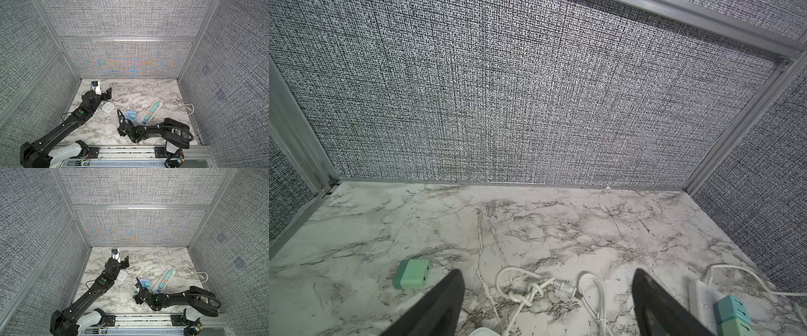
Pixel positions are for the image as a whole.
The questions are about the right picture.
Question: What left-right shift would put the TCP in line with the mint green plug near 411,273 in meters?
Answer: left 0.228 metres

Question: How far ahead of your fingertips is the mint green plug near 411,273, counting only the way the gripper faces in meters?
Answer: about 0.150 metres

